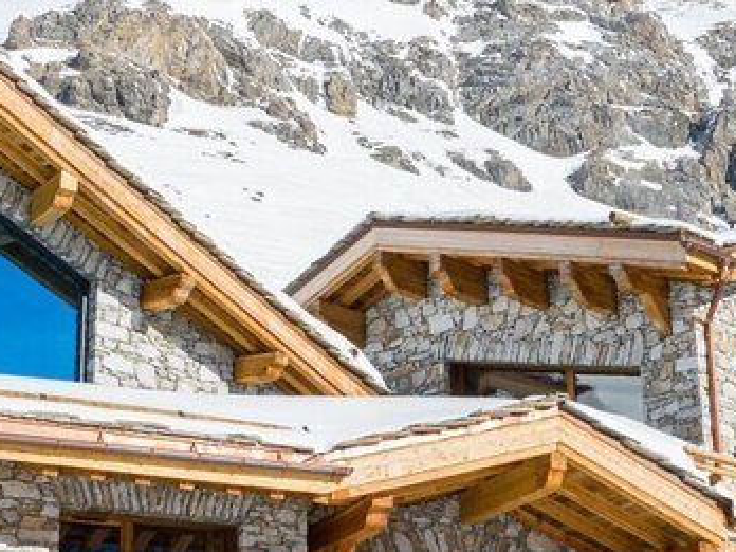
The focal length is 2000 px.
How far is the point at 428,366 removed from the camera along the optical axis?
24.6 meters

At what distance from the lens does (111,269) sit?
20128 millimetres

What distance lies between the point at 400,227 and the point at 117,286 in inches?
205

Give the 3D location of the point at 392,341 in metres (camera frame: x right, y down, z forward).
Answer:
(0.30, 0.83, 25.12)

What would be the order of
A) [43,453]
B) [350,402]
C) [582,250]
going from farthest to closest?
[582,250] → [350,402] → [43,453]

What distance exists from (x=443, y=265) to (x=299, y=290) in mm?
2477

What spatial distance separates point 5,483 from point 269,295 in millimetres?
4409

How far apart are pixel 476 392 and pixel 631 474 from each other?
20.2 ft

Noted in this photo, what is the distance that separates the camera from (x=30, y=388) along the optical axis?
1771cm

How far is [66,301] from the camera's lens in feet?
65.2

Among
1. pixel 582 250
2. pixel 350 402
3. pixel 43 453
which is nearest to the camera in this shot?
pixel 43 453

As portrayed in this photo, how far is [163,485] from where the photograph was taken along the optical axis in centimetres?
1738

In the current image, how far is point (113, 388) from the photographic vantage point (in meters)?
19.1

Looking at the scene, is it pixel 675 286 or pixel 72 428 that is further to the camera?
pixel 675 286

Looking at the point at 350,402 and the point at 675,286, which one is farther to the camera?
the point at 675,286

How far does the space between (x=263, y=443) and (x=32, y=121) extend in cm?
461

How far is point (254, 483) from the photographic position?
16545 millimetres

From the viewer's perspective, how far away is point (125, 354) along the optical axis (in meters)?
19.9

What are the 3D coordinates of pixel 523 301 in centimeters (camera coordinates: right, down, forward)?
(190, 32, 2450)

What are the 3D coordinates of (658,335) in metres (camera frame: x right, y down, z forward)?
(3.46, 0.71, 23.87)

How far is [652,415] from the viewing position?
2370 centimetres

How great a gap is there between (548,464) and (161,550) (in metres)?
3.59

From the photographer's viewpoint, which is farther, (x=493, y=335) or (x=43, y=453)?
(x=493, y=335)
